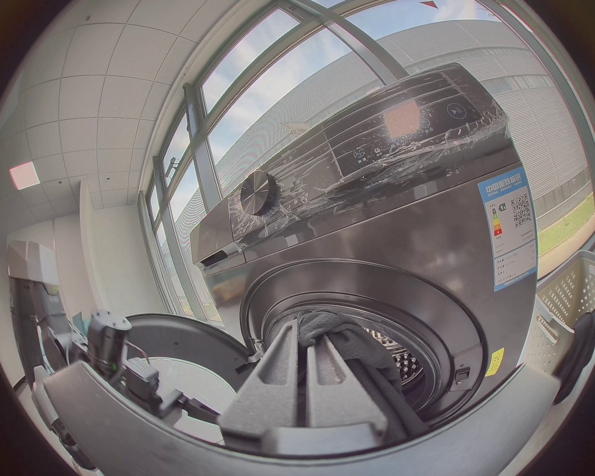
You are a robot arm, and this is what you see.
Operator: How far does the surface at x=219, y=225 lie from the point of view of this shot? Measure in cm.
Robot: About 28.1 cm from the camera.
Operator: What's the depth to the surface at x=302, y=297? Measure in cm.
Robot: The camera is 22.7 cm from the surface at x=302, y=297.
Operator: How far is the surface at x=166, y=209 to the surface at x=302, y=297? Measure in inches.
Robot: About 122.1 in apart.
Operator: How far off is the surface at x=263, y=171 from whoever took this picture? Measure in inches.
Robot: 7.7 in.
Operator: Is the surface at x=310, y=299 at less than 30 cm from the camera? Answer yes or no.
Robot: yes
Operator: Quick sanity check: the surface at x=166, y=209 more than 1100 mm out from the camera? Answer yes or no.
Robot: yes
